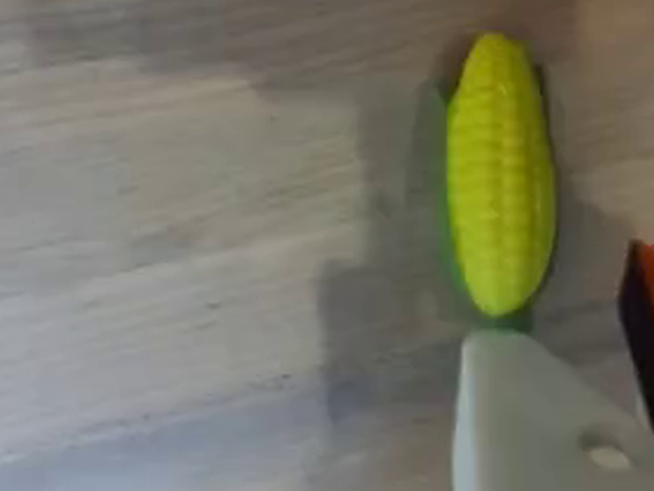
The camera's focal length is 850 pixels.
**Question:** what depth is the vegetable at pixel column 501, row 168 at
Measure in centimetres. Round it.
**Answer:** Depth: 24cm.

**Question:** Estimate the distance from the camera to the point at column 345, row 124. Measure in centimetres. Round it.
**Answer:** The depth is 27cm.

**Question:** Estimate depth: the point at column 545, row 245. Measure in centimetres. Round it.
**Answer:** 25cm or so.

